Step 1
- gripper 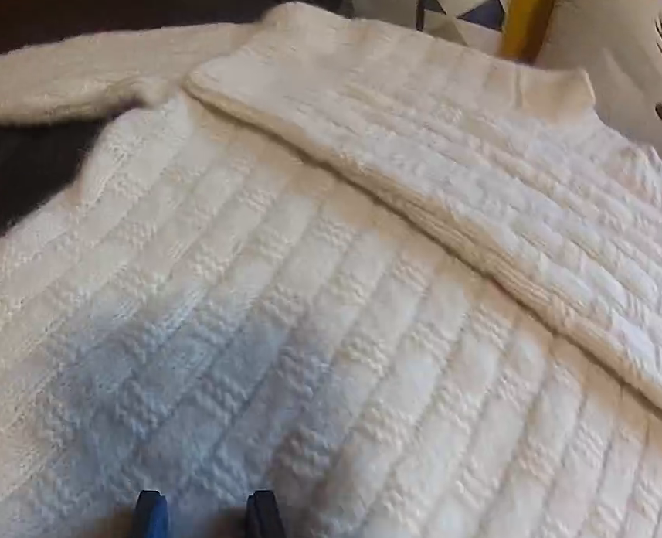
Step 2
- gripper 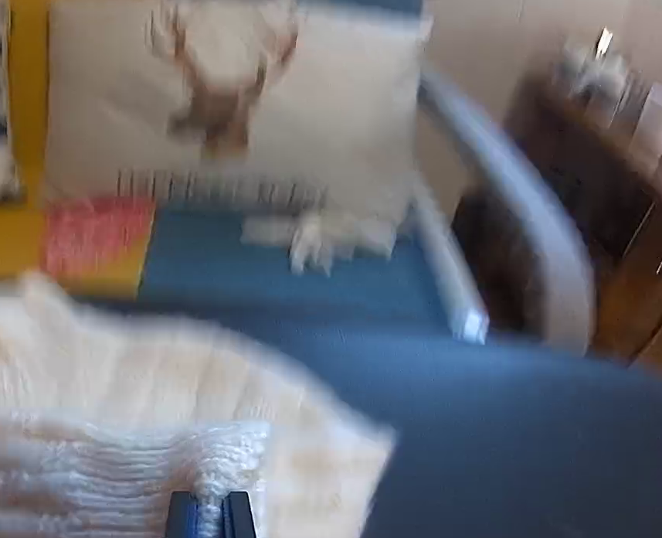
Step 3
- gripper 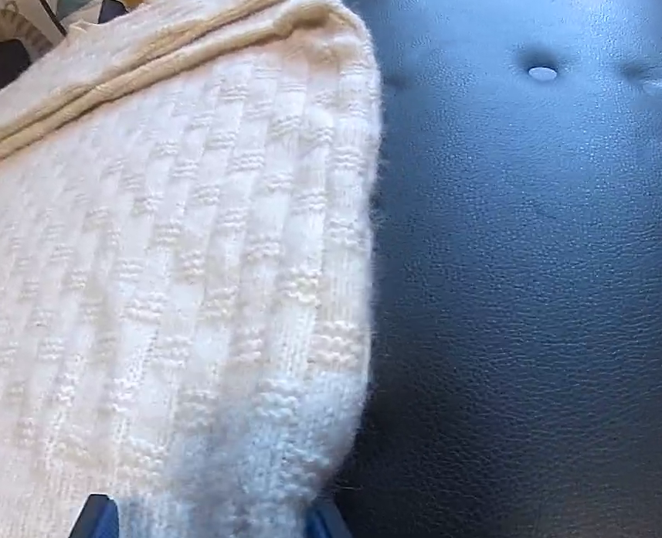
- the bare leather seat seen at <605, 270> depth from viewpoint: 13.4 centimetres
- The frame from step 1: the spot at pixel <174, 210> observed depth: 17.6 centimetres
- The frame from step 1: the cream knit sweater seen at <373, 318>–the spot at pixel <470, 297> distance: 3.9 centimetres
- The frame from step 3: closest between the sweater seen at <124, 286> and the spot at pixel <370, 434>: the spot at pixel <370, 434>
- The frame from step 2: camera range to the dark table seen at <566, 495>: 21.1 centimetres
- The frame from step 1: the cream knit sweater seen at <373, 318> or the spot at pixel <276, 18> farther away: the spot at pixel <276, 18>
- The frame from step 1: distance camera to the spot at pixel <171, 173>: 18.9 centimetres
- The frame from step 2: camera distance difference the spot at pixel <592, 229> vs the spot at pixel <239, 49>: 48.5 centimetres
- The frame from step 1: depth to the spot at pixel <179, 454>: 11.9 centimetres
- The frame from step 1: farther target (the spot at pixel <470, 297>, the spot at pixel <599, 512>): the spot at pixel <470, 297>
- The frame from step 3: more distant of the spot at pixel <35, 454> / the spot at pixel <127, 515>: the spot at pixel <35, 454>
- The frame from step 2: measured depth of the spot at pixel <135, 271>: 52.2 centimetres
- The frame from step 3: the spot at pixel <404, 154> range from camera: 18.2 centimetres
